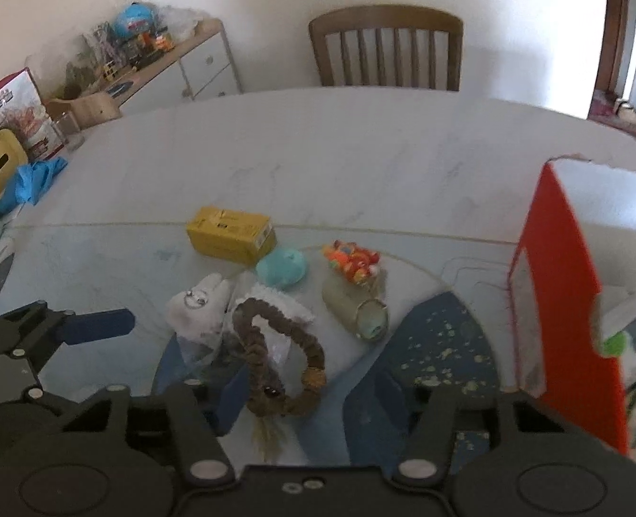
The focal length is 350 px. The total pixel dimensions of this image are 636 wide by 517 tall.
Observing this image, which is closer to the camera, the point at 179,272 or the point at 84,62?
the point at 179,272

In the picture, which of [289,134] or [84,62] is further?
[84,62]

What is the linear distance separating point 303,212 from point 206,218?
89mm

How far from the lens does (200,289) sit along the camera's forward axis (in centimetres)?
26.1

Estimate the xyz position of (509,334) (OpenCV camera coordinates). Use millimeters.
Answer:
(135, 51, 218)

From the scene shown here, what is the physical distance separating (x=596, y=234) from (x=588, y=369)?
13.1cm

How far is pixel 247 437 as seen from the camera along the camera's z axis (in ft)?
0.663

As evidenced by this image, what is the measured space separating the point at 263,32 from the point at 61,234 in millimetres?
978

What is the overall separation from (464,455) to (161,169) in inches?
18.10

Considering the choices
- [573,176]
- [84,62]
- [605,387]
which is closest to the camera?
[605,387]

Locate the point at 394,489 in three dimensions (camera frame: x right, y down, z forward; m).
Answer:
(0.013, 0.038, 0.049)

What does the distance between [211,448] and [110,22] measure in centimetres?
135.8

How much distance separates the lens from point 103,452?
5.1 centimetres

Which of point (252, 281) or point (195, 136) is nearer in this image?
point (252, 281)

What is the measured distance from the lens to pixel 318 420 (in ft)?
0.669

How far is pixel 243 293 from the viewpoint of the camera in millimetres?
252

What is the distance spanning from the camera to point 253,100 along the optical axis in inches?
20.33

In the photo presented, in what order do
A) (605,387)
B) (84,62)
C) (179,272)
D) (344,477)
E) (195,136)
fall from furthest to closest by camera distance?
1. (84,62)
2. (195,136)
3. (179,272)
4. (605,387)
5. (344,477)

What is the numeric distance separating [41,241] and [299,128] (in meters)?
0.400

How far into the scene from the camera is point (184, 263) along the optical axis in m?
0.310

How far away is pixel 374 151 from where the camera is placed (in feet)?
1.227

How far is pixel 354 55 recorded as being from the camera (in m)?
0.980

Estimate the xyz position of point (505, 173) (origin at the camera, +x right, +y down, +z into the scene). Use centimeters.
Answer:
(19.4, -9.1, 32.5)
